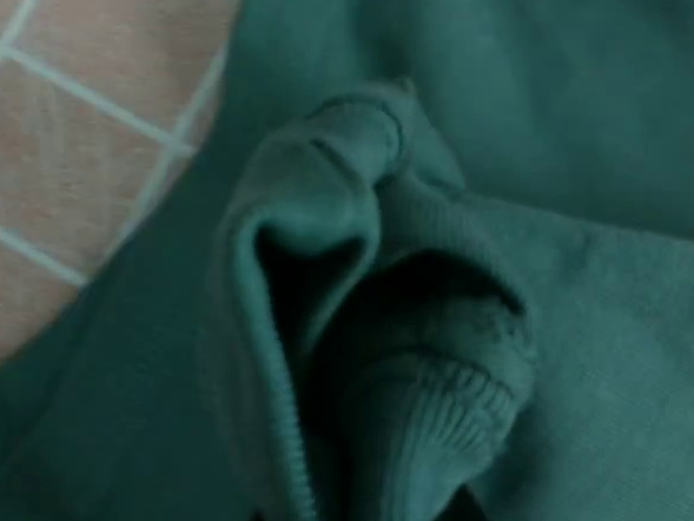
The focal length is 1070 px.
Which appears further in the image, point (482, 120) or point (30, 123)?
point (30, 123)

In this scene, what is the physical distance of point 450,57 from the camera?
230mm

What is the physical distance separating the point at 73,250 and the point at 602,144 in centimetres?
12.9

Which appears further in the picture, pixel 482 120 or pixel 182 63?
pixel 182 63

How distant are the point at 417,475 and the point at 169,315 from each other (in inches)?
5.76

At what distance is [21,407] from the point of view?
24.5 cm

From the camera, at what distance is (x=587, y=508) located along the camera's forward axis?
20.5 centimetres

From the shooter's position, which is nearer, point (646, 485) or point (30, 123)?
point (646, 485)

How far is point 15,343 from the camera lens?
0.261 meters

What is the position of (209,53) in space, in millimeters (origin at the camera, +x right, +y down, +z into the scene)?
(-35, -52, 269)

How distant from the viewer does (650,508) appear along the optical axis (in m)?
0.205

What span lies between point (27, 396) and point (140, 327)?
0.032 meters

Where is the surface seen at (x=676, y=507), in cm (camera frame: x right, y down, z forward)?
(6.3, 4.7, 20.5)

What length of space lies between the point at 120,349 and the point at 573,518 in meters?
0.104

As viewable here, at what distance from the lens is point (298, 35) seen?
237 millimetres

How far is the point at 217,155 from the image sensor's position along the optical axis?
0.238 metres

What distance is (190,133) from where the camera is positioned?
0.873 feet

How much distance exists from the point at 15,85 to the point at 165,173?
0.046 metres

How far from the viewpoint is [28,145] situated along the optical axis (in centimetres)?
27.0

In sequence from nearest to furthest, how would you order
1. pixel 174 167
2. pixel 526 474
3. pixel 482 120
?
pixel 526 474 < pixel 482 120 < pixel 174 167

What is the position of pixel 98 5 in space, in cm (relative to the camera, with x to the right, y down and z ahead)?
(-6.4, -6.5, 27.4)

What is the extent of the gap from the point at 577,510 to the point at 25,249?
0.147 meters

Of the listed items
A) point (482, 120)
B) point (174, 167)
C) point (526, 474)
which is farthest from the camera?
point (174, 167)
